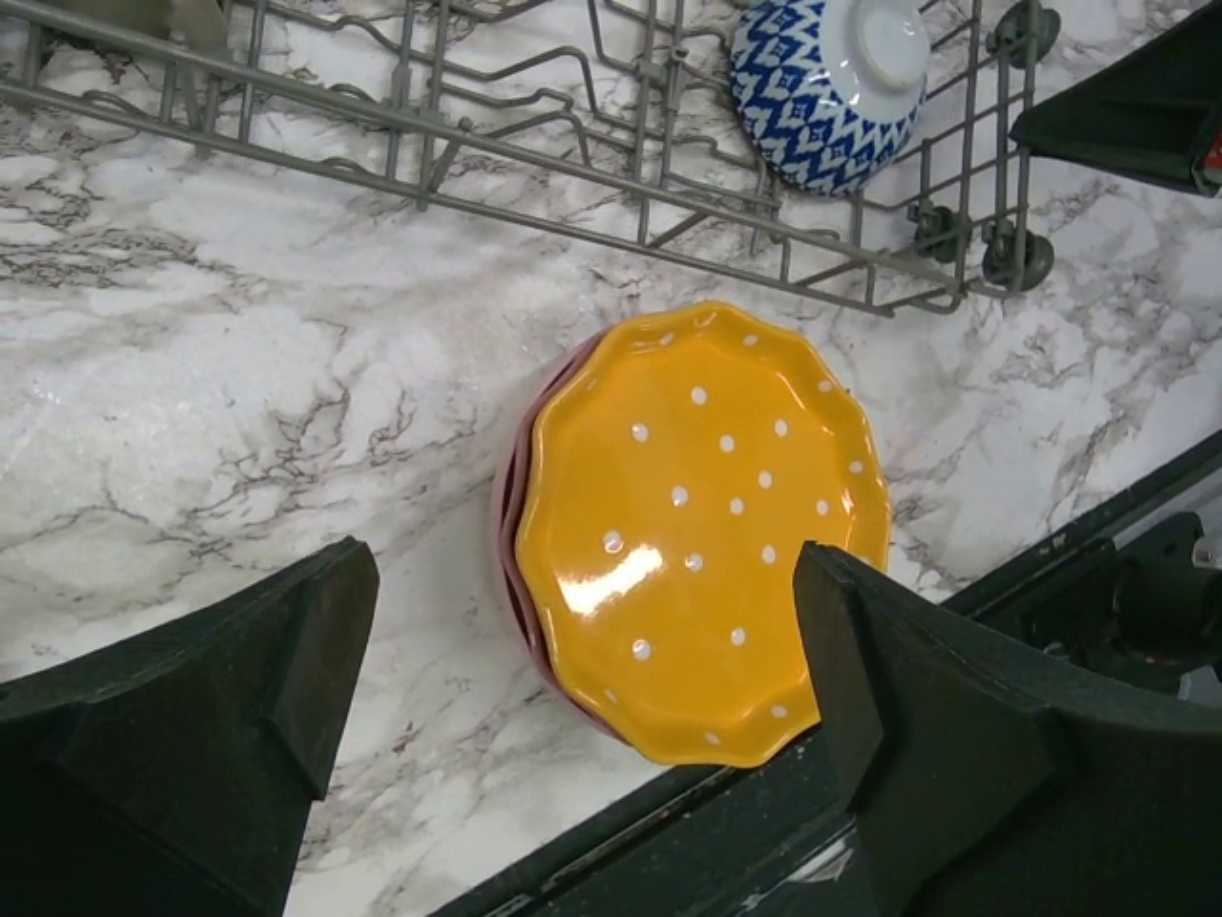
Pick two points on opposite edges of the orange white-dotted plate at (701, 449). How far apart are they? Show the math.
Actual span ≈ 18.8 cm
Edges: (612, 725), (779, 329)
Span in the image = √((779 − 612)² + (725 − 329)²) = 430 px
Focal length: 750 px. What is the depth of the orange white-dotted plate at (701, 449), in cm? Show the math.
Depth = focal length × actual span / span in the image = 750 × 18.8 / 430 = 32.8 cm
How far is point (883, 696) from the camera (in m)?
0.107
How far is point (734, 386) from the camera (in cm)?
34.4
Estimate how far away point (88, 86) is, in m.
0.280
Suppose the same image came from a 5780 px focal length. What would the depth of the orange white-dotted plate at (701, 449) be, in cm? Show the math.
Depth = focal length × actual span / span in the image = 5780 × 18.8 / 430 = 252.7 cm
